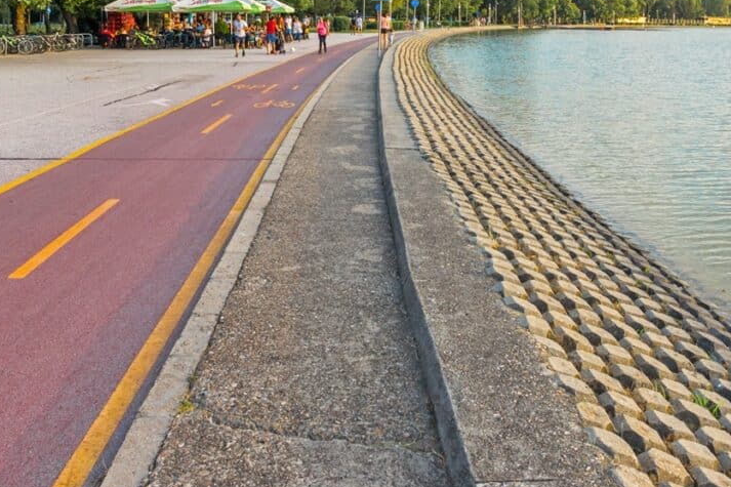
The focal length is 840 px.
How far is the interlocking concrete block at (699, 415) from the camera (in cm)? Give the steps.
Edges: (679, 398), (715, 427)
Actual span ~ 29.6 cm
Span in pixels = sqrt((715 - 679)**2 + (427 - 398)**2) = 46 px
Distance = focal length * actual span / span in pixels = 840 * 29.6 / 46 = 540.5 cm
